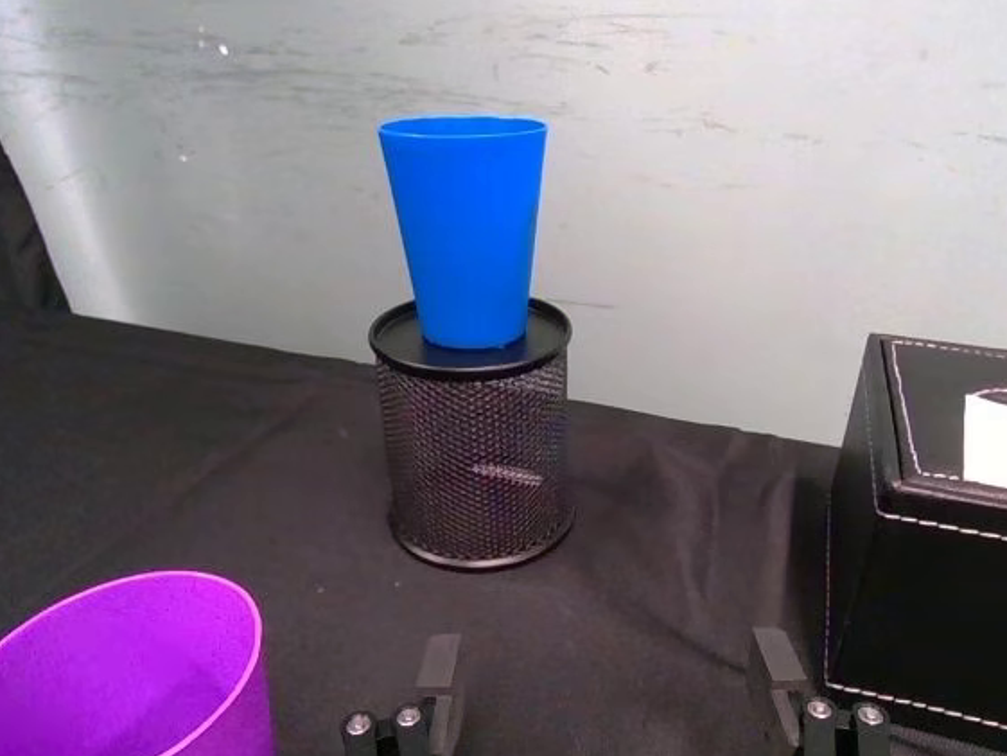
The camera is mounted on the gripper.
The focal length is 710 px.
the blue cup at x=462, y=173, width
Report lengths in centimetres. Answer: 5.0 cm.
